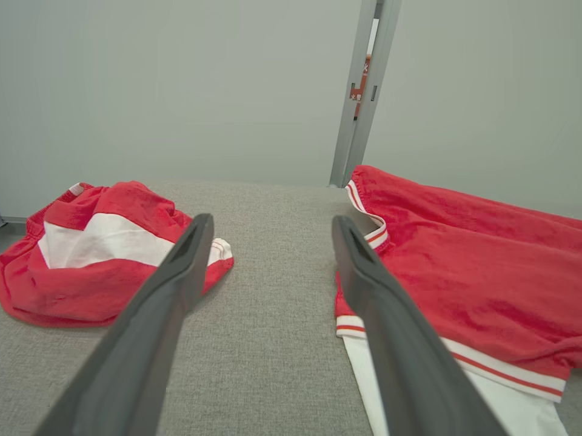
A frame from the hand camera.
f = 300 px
What's the length of the vector from the garment at (481, 266) to point (365, 68) (centimeters)? Leave out the unit.
55.4
How far does the camera sit from point (470, 315) (centimeters)? Leave out the unit.
25.1
So how far is point (470, 315) from point (548, 356) (centimeters)? Leave out the unit.
5.5
Find the distance between the garment at (481, 266) and the camera. I need it in centimeters. Leave out the unit.
28.3
Quick check: how far is point (99, 270) from point (108, 175) (centimeters)? Leave out the unit.
66.1
